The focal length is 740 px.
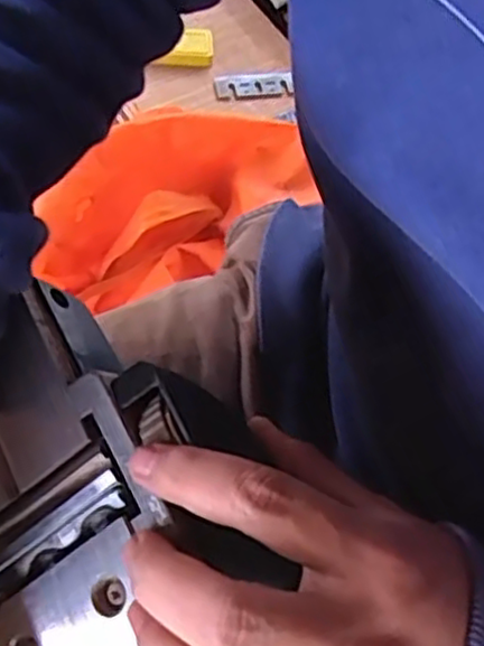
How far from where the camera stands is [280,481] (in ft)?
0.715

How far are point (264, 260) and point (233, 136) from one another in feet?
0.764

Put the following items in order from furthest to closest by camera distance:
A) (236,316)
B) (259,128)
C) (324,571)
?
(259,128)
(236,316)
(324,571)

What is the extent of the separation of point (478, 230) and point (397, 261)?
6.4 cm

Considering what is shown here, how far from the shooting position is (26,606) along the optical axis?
0.828 feet

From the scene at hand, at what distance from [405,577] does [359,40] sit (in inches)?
7.65

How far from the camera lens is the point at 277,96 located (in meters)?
0.722

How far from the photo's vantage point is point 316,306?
1.315 ft

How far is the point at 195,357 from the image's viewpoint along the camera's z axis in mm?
374

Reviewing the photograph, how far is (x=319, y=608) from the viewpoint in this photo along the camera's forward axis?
20.4cm

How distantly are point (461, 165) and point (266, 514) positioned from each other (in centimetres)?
14.0

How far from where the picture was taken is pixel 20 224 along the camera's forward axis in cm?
25.8

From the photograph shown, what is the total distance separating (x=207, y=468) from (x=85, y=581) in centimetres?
6.4

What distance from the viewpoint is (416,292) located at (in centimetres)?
30.9

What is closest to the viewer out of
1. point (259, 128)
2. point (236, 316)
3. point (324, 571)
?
point (324, 571)

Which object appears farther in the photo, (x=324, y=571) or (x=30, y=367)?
(x=30, y=367)

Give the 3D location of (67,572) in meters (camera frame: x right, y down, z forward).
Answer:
(-0.058, 0.083, 0.248)

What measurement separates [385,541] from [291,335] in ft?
0.595

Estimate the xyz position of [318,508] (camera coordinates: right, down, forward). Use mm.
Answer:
(22, 54, 216)

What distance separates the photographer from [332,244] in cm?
35.2

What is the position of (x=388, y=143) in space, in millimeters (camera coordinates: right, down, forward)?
(56, -69, 285)

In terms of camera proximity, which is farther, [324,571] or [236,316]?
[236,316]

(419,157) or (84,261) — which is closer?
(419,157)
